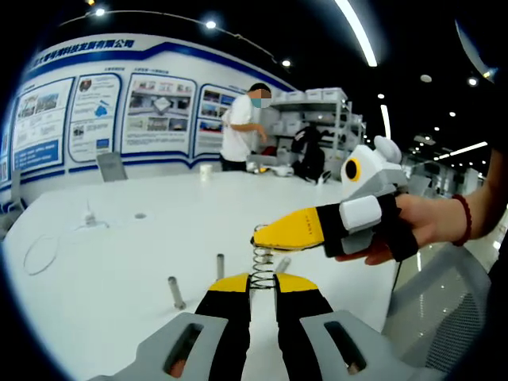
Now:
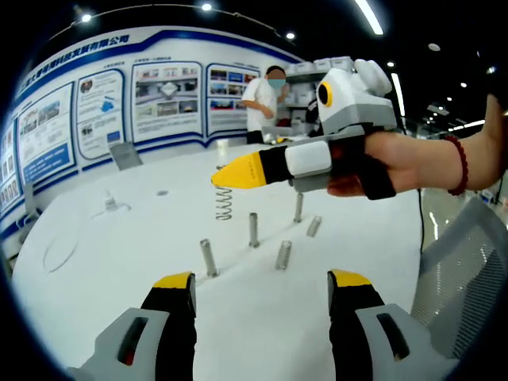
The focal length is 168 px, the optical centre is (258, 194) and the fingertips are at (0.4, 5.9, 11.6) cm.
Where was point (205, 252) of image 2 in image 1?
[172, 287]
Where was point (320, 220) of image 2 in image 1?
[289, 261]
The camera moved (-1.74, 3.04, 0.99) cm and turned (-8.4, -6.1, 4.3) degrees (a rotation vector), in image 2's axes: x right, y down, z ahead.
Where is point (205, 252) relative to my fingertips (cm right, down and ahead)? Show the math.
Match in image 1: (172, 287)
Lens distortion: too large to triangulate
Depth ≈ 18.2 cm
Right of the camera ≈ -6.2 cm
Down from the camera ≈ 6.7 cm
Offset = (right, down, depth) − fingertips = (-6.2, 6.7, 18.2) − (0.4, 5.9, 11.6) = (-6.6, 0.8, 6.6) cm
Between the fingers? no
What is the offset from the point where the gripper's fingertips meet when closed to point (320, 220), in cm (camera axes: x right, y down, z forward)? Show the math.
Match in image 1: (289, 261)
Lens distortion: too large to triangulate
Depth ≈ 30.9 cm
Right of the camera ≈ 12.0 cm
Down from the camera ≈ 5.0 cm
Offset = (right, down, depth) − fingertips = (12.0, 5.0, 30.9) − (0.4, 5.9, 11.6) = (11.6, -0.9, 19.3) cm
Between the fingers? no
